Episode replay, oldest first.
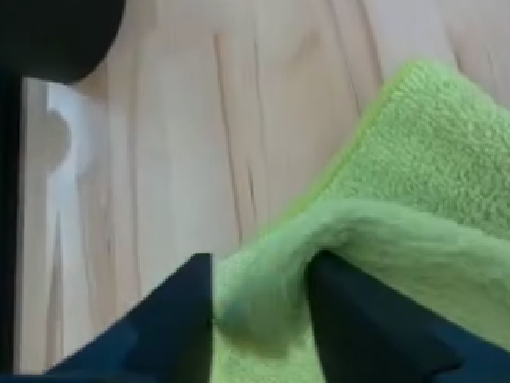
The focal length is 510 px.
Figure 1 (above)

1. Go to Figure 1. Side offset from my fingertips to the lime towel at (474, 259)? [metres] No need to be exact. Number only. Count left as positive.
-0.05
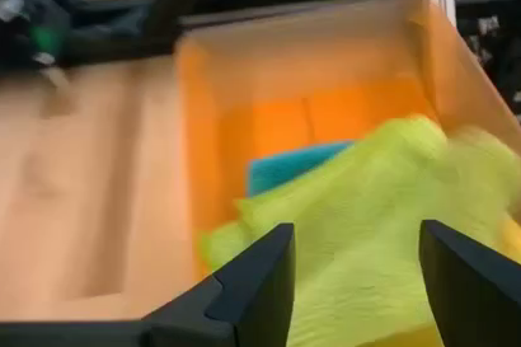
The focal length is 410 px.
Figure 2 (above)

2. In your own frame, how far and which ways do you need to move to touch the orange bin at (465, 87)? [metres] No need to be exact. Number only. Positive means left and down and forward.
(-0.09, -0.01, 0.17)
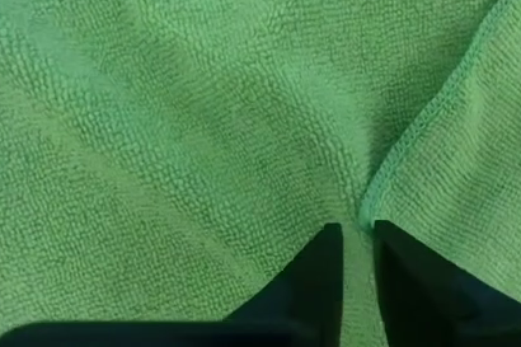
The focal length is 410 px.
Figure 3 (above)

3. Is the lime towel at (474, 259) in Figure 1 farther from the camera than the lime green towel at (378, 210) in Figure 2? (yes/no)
No
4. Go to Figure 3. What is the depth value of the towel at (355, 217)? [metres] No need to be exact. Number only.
0.13
